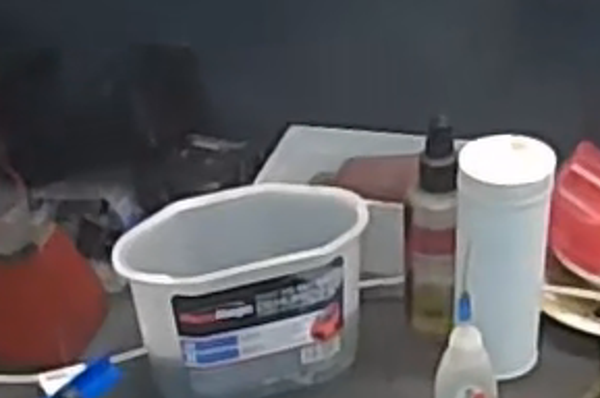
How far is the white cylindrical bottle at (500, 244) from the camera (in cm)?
67.8
